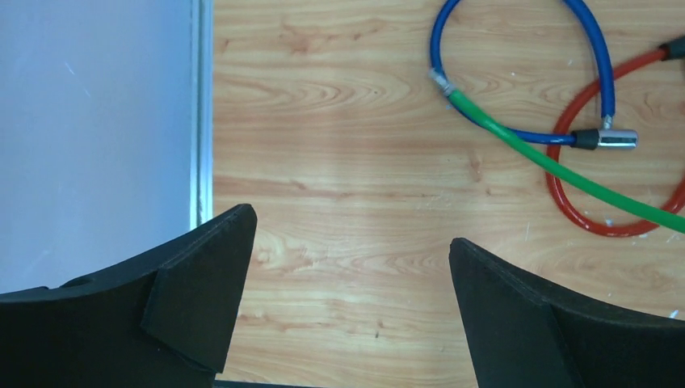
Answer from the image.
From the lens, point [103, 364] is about 6.9cm away.
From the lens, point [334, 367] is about 44.2cm away.
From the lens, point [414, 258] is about 42.5cm away.
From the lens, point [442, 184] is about 41.7cm away.
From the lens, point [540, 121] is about 40.4cm away.
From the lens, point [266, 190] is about 43.3cm away.
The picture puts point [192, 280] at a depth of 11.0cm.
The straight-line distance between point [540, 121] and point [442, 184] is 13.5cm.
